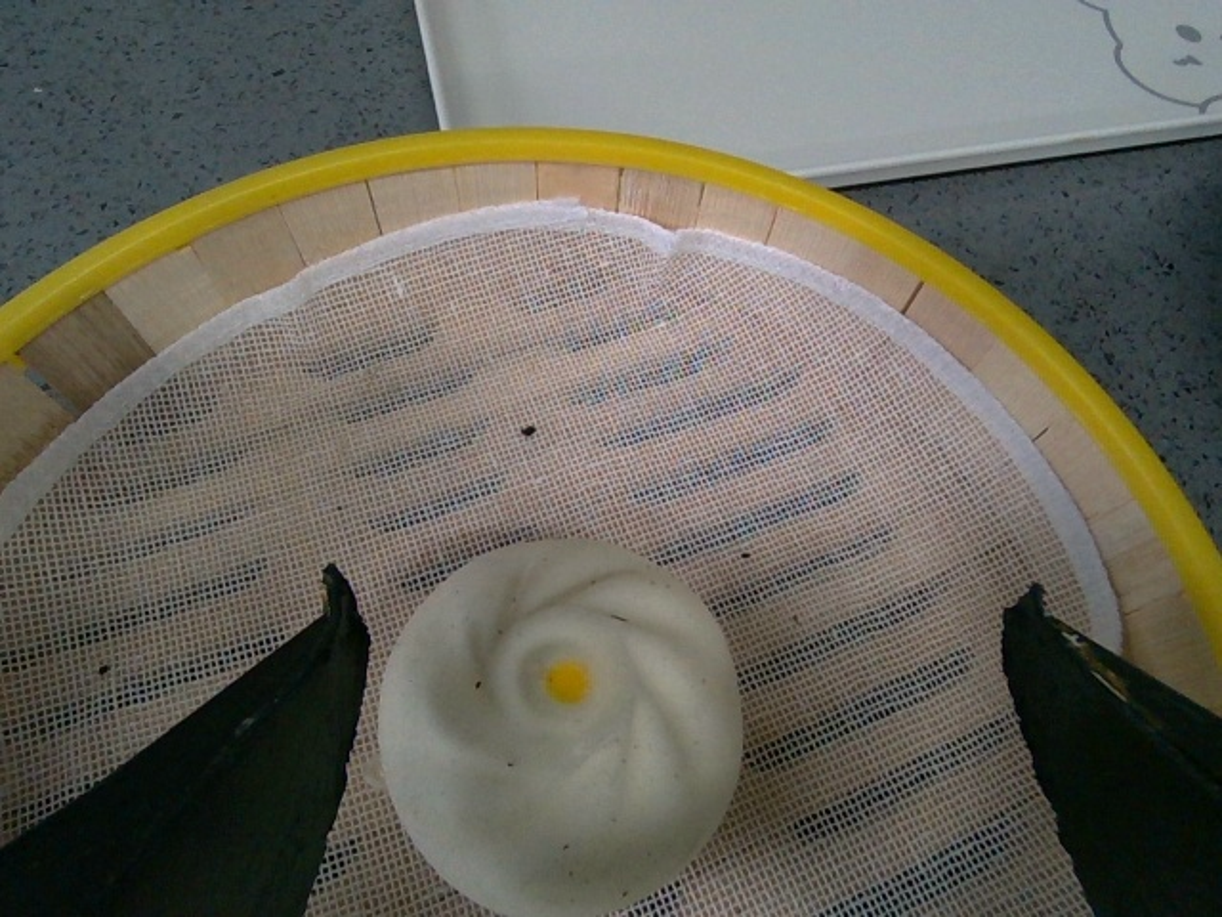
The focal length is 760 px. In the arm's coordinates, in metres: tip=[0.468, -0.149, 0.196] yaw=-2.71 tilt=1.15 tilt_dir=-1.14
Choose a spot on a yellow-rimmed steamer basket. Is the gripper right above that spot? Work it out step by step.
Yellow-rimmed steamer basket: at (117, 306)
Spot straight below the gripper: (670, 659)
Offset right in the image ≈ -0.099 m
Offset up in the image ≈ 0.061 m
Image right, in the arm's axes = (cos(yaw), sin(yaw)) = (cos(-2.71), sin(-2.71)) = (-0.908, -0.418)
Image up, in the arm's axes = (-sin(yaw), cos(yaw)) = (0.418, -0.908)
Move = offset right · image right + offset up · image up = -0.099 · (-0.908, -0.418) + 0.061 · (0.418, -0.908) = (0.115, -0.014) m
Target = tip + move = (0.468, -0.149) + (0.115, -0.014) = (0.583, -0.163) m
Distance to move = √(0.115² + (-0.014)²) = 0.116 m
Lined up (within 0.02 m)? 0.116 ≥ 0.02, so no
